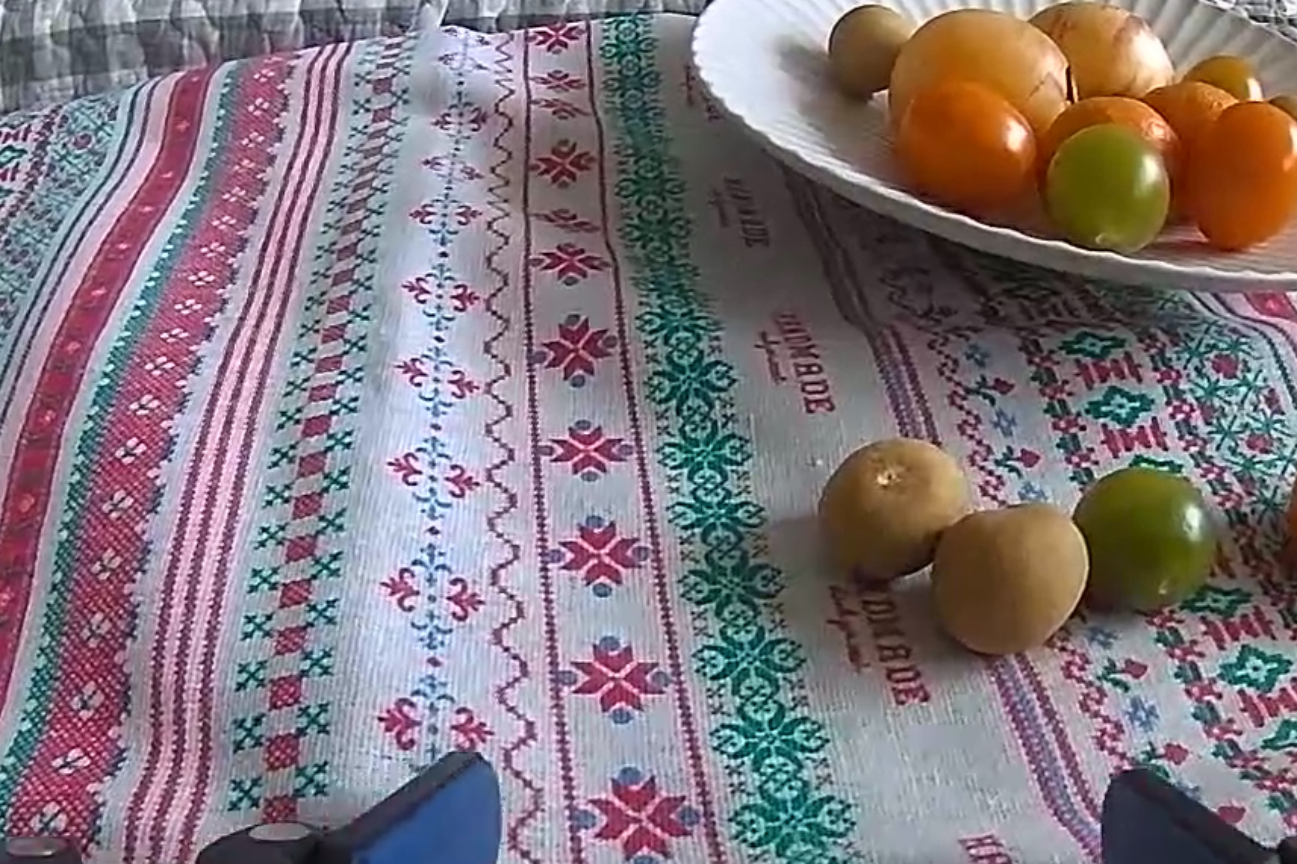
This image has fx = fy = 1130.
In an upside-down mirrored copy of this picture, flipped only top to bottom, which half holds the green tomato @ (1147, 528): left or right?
right
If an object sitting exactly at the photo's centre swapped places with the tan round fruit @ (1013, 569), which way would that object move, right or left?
right
